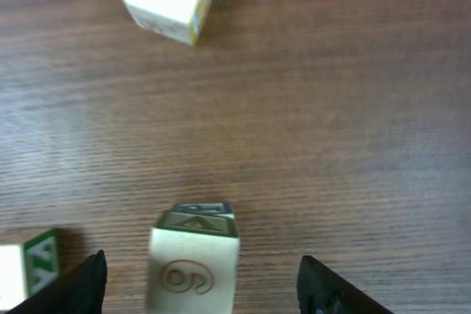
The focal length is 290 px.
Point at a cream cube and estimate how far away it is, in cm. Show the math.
Pixel: (195, 242)
Edges: (148, 262), (236, 271)
Apparent span = √((236 - 148)² + (271 - 262)²) = 88 px
Physical span ≈ 2.8 cm
Depth = focal length × physical span / apparent span = 290 × 2.8 / 88 = 9.2 cm
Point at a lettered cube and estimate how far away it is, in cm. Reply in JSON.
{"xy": [6, 267], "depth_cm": 13.0}
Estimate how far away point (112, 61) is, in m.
0.155
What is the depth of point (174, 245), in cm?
9.4
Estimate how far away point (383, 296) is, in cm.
15.5
